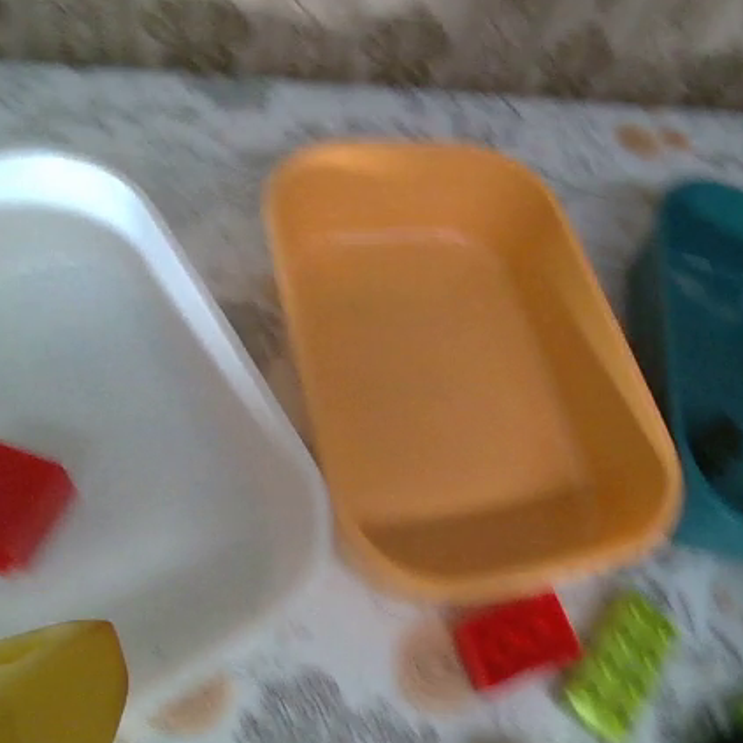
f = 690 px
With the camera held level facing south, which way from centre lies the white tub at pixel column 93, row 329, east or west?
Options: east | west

east

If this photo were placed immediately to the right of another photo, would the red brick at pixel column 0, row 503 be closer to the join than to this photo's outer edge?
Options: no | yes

yes

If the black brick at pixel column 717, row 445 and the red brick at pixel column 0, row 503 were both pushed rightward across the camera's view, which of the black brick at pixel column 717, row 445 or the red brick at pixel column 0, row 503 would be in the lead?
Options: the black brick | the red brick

the black brick

